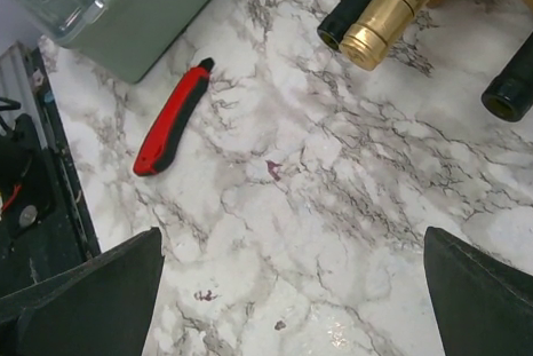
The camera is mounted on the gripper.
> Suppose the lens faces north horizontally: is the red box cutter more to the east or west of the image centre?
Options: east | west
west
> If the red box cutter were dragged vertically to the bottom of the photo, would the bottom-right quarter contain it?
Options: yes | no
no
